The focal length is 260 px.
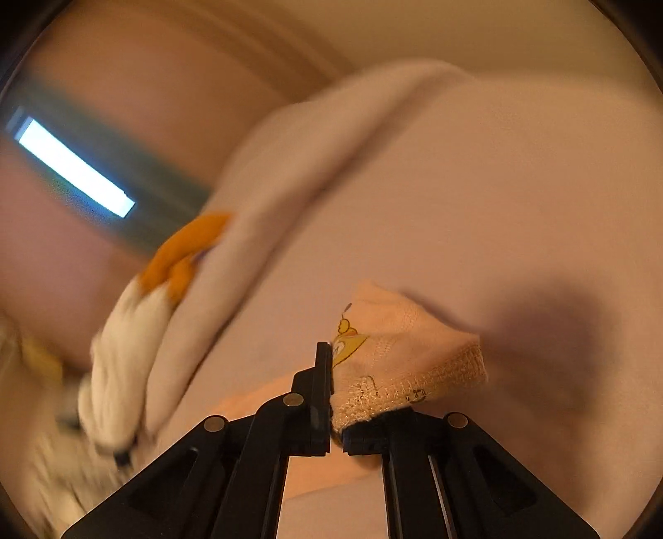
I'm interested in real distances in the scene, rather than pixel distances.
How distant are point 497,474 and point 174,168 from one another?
4.192 feet

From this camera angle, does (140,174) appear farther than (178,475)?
Yes

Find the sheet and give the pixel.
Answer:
[497,207]

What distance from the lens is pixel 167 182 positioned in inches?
36.95

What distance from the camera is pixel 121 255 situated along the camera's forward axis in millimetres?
1009

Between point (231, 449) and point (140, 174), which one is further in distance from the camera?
point (140, 174)

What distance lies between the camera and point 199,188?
1017 millimetres

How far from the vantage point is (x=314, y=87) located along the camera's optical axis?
0.93 meters

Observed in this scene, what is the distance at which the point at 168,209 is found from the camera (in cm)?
100.7

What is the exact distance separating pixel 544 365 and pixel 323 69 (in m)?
1.30

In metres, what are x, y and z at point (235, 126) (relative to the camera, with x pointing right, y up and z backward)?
(-0.417, 0.693, -0.933)

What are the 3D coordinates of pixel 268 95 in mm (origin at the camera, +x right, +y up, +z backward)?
(-273, 836, -903)

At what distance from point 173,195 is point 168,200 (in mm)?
32

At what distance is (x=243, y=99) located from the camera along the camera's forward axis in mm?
878

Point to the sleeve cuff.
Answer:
(398, 361)

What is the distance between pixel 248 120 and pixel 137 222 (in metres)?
0.71

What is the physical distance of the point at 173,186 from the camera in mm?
962

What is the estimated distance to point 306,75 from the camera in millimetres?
889
